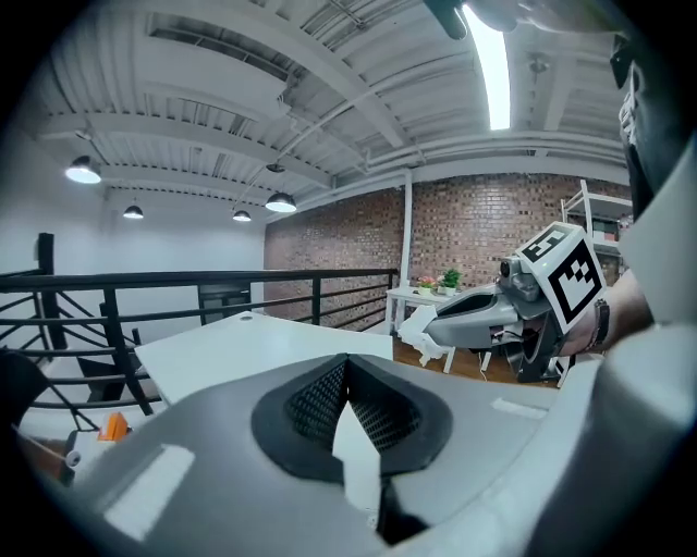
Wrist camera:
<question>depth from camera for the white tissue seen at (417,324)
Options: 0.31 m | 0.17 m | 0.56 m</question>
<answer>0.17 m</answer>
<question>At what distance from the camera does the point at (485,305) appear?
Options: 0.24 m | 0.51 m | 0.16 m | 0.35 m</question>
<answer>0.16 m</answer>
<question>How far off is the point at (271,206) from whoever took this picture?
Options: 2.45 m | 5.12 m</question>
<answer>2.45 m</answer>
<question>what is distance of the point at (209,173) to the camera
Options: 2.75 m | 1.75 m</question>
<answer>2.75 m</answer>
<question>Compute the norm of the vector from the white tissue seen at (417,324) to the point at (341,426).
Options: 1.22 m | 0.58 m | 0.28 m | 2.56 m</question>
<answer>0.28 m</answer>
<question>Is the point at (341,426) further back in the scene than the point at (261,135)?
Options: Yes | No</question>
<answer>No</answer>
